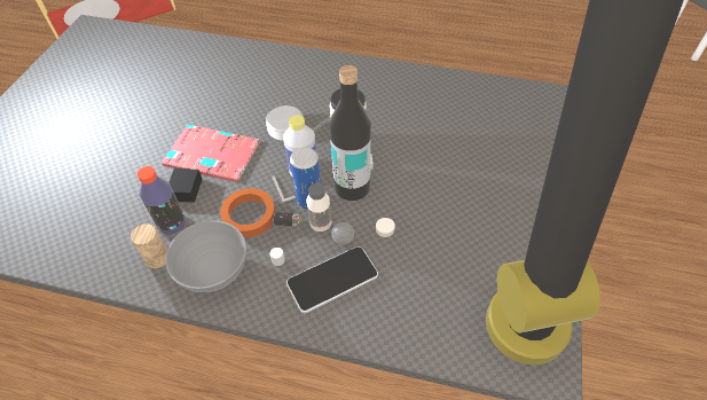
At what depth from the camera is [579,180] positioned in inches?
23.75

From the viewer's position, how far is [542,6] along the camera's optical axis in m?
2.57

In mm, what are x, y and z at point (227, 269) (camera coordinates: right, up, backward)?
(-235, -130, -977)

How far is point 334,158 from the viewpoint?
3.283 feet

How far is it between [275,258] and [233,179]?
236 millimetres

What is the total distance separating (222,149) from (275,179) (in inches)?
5.87

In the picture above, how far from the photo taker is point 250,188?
1069 millimetres

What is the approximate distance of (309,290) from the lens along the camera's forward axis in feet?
3.09

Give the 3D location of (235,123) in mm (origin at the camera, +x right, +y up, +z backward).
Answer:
(-275, 179, -1220)

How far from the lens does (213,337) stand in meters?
1.56

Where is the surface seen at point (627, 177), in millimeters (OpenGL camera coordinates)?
(1001, 84, -1900)

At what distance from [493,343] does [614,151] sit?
0.43 metres

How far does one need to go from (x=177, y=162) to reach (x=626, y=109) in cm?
89.5

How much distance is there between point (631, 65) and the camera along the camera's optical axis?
0.50m

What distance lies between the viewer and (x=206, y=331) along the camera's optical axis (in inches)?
61.85

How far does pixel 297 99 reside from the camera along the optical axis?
49.86 inches
